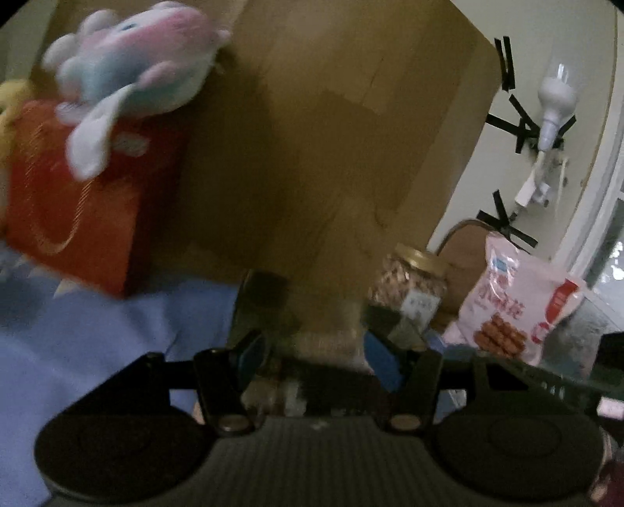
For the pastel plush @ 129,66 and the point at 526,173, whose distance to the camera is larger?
The point at 526,173.

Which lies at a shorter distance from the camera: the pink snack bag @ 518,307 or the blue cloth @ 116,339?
The blue cloth.

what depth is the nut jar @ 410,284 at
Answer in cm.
Approximately 39.0 centimetres.

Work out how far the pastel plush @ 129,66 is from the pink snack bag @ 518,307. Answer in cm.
Approximately 62.1 centimetres.

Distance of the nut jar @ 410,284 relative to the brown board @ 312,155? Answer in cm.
Approximately 22.0 centimetres.

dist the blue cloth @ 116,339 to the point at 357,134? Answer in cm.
Approximately 37.5 centimetres.

